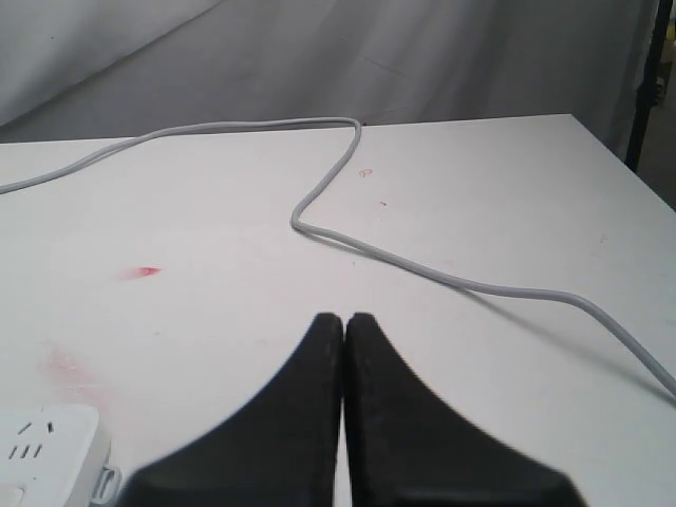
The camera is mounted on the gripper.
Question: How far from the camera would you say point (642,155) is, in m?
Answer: 1.029 metres

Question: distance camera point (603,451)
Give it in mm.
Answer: 290 millimetres

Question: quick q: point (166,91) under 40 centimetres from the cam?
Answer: no

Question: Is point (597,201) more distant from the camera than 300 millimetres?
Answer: yes

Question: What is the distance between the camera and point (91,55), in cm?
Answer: 84.0 centimetres

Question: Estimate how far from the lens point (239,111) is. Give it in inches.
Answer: 36.8 inches

